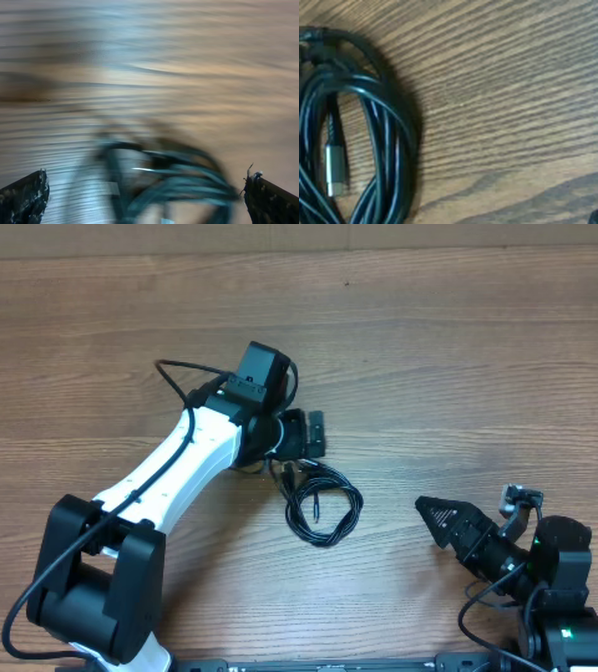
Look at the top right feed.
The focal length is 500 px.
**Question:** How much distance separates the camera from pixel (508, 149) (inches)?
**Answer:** Around 8.1 inches

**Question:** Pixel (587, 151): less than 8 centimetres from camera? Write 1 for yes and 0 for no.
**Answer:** 0

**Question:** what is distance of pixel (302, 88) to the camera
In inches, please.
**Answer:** Around 11.5 inches

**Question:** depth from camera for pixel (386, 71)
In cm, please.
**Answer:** Around 25.9 centimetres

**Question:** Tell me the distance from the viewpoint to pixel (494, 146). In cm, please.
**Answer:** Around 21.1 centimetres

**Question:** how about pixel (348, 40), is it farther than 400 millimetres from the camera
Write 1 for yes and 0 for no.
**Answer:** 0

